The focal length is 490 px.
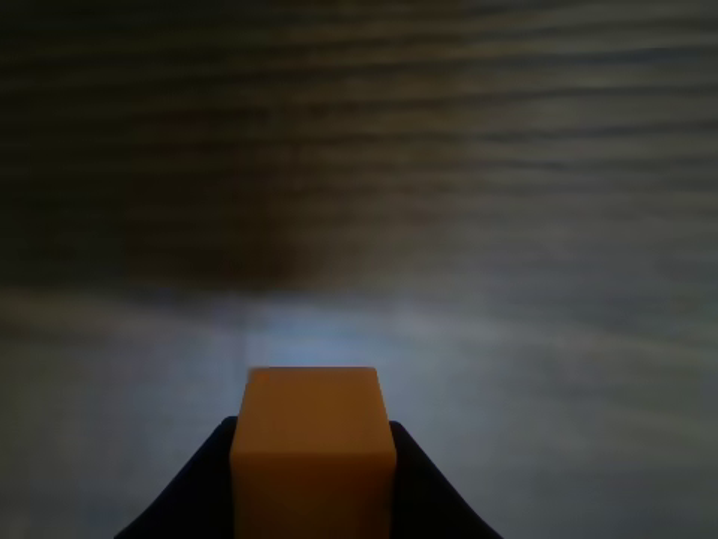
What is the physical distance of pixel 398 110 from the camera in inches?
5.36

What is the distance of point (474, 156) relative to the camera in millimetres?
143

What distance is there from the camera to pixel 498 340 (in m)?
0.16

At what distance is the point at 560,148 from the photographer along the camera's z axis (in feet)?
0.48

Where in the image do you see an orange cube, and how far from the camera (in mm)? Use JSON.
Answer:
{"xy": [310, 427], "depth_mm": 81}

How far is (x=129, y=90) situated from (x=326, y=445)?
0.10m

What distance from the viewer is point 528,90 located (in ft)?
0.46

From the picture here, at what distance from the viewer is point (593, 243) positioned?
157 mm

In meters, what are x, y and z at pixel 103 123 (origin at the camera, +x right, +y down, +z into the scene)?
(-0.069, -0.039, 0.124)

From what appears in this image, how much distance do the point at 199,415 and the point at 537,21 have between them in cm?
15.2

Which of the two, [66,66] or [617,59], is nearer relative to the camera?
[66,66]

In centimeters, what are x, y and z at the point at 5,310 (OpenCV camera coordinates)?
(-10.6, 1.2, 13.4)

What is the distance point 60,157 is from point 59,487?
10.9 centimetres

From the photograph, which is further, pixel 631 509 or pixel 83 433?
pixel 631 509

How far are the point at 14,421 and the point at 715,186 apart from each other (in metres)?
0.23

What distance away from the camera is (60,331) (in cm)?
13.9

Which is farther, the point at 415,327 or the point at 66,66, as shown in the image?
the point at 415,327

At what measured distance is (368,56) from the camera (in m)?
0.13
